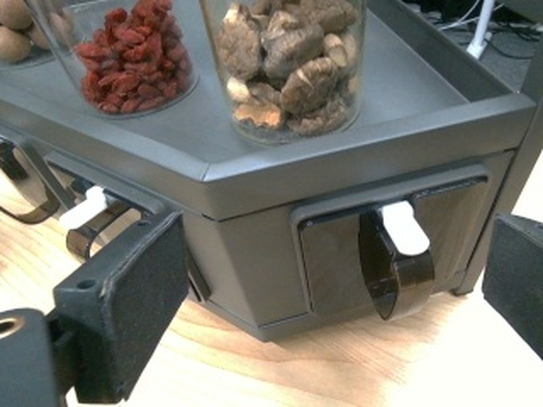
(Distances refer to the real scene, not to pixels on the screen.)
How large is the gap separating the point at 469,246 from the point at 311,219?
10.2 cm

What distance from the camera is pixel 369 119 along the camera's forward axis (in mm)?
167

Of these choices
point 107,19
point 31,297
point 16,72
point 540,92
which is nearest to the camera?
point 540,92

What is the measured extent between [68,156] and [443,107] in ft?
0.590

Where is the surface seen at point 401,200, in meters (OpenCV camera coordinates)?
(0.052, -0.001, 0.144)

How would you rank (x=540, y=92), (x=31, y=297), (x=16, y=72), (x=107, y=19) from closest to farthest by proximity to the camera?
(x=540, y=92)
(x=107, y=19)
(x=16, y=72)
(x=31, y=297)

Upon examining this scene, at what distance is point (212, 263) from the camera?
0.560ft

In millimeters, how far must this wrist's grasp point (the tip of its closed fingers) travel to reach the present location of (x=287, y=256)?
54

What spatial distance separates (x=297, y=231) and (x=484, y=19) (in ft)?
5.793

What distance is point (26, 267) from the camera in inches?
12.36

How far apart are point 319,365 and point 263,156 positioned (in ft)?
0.498

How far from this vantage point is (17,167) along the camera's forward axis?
0.238 metres

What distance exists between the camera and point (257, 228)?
14.5 cm

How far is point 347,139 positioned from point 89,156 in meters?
0.115

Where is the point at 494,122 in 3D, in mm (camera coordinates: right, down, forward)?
(83, -30, 129)

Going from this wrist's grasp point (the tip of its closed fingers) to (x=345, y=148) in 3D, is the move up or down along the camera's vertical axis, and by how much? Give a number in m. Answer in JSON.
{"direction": "up", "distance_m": 0.027}

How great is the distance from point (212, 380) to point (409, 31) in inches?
9.38

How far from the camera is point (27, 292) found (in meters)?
0.296

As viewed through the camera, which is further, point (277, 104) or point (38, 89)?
point (38, 89)

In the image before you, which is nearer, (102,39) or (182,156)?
(182,156)

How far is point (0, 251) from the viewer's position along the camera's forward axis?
1.083 ft

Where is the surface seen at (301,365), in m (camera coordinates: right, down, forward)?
(0.019, 0.099, 0.224)

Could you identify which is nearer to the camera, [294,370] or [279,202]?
[279,202]

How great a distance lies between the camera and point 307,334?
0.771 ft

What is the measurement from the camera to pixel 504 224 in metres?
0.081

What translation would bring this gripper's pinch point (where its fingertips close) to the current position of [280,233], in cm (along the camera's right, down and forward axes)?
(-1.4, 0.4, 3.9)

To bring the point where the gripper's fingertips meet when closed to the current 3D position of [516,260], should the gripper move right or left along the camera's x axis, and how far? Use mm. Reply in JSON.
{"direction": "right", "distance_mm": 37}
